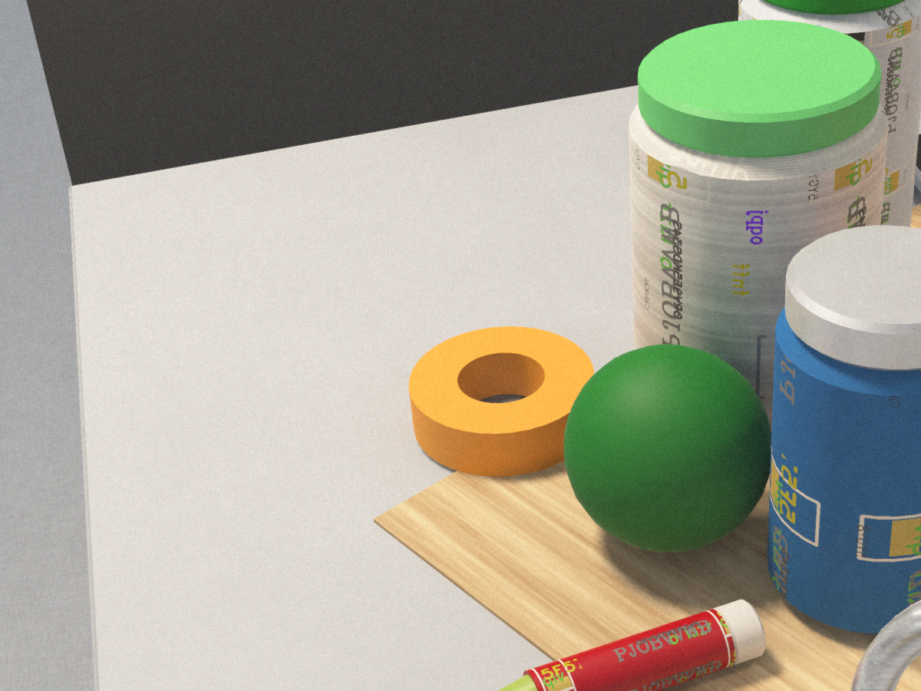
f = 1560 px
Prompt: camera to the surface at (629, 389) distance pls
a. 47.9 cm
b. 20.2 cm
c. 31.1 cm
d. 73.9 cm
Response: a.

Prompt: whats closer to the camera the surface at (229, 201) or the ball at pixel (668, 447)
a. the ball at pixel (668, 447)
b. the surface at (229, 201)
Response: a.

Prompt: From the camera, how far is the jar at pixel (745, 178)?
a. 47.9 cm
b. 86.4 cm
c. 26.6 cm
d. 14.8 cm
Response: a.

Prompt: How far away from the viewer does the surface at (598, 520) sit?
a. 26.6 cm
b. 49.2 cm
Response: b.

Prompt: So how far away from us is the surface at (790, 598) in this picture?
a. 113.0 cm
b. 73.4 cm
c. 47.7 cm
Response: c.

